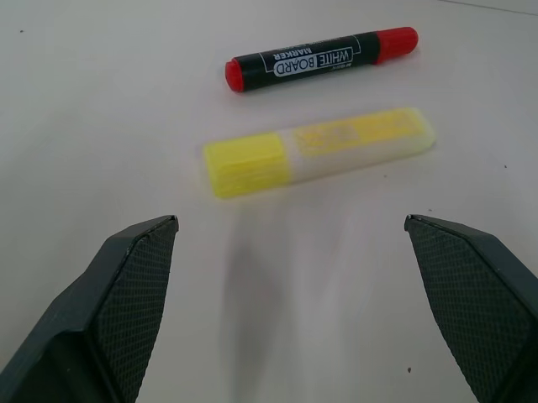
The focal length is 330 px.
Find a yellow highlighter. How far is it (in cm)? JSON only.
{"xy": [270, 159], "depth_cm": 14.7}
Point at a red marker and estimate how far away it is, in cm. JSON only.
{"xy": [256, 70], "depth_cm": 17.4}
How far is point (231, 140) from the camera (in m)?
0.15
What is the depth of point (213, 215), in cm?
14.0
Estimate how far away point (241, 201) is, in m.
0.14
